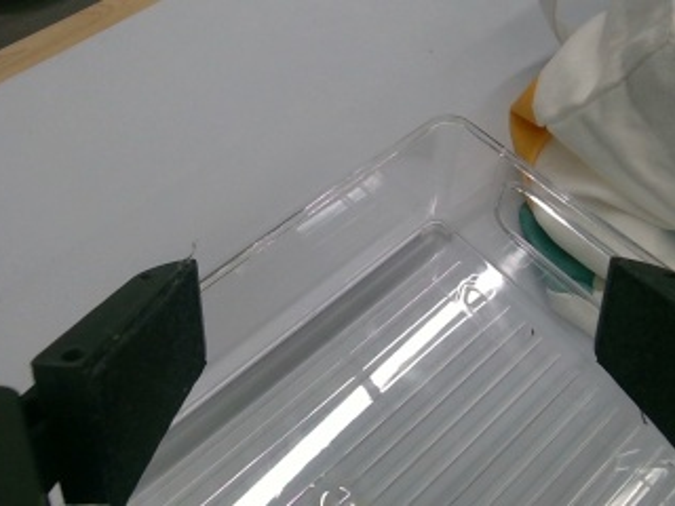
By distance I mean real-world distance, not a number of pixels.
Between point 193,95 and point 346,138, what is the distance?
117 millimetres

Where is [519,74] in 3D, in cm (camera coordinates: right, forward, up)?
(11.9, 29.4, 11.6)

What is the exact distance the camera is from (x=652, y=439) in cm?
18.2

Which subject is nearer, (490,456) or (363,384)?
(490,456)

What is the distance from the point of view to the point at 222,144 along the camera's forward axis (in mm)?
292

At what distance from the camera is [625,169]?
17.7 centimetres

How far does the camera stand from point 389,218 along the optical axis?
249 millimetres

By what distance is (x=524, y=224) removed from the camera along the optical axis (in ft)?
0.750

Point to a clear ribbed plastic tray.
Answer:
(399, 348)

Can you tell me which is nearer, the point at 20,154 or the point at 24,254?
the point at 24,254

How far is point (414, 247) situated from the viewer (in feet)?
0.781

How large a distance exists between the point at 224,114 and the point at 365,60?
104 mm

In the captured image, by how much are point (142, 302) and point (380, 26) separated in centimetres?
31.6

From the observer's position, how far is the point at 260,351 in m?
0.221

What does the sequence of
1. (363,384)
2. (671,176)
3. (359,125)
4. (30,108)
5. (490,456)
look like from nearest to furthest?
(671,176) → (490,456) → (363,384) → (359,125) → (30,108)

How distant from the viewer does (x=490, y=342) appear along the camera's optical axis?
209mm

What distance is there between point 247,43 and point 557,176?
244 mm

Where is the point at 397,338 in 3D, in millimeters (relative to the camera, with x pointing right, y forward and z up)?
(28, 216, -40)
